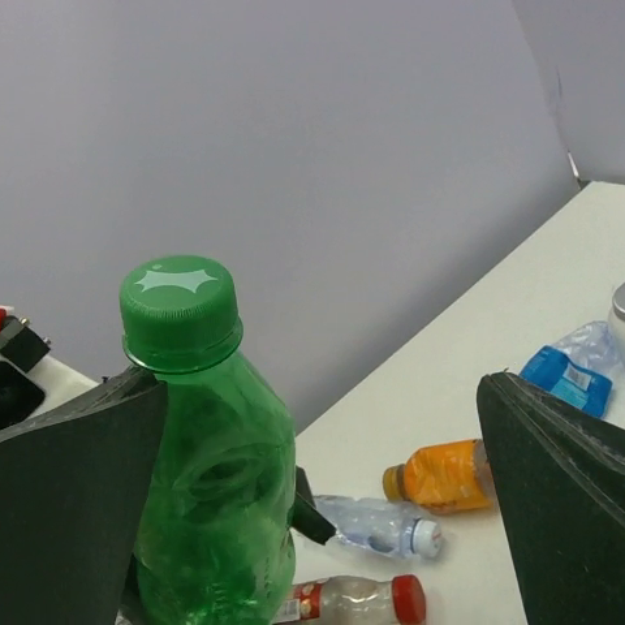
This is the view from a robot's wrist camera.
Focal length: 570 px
lateral correction for the red-capped bottle near (358, 599): right
lateral correction for the orange bottle near (443, 475): right by 11.0 cm
hand lateral shift for the green bottle near (205, 456): left by 3.2 cm
forward distance from the jaw tips along the gripper's axis to the red-capped bottle near (358, 599): 4.5 cm
